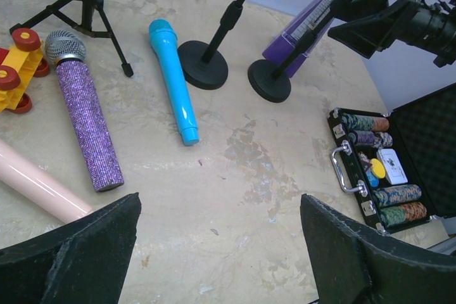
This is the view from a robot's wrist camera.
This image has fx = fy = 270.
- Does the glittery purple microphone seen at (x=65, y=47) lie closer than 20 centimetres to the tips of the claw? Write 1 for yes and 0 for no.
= 0
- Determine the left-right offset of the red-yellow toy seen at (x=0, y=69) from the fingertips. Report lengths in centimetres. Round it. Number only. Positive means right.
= -25
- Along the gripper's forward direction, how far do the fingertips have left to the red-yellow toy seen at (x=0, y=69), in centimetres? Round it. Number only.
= 19
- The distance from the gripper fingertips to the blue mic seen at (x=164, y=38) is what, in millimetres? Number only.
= 404
